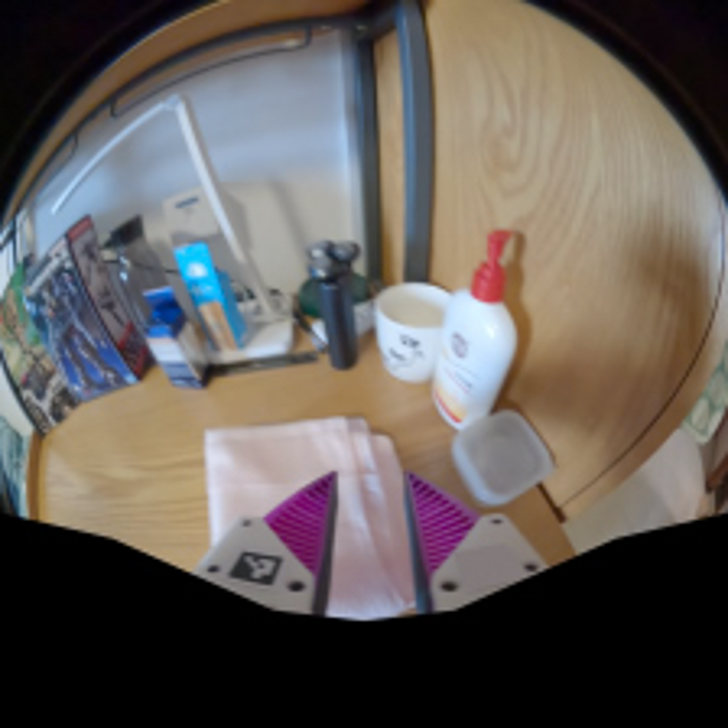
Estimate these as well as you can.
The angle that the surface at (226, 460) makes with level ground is 5 degrees.
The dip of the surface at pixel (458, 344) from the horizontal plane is 89 degrees.
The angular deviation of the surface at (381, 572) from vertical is 74 degrees.
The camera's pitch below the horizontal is 44 degrees.
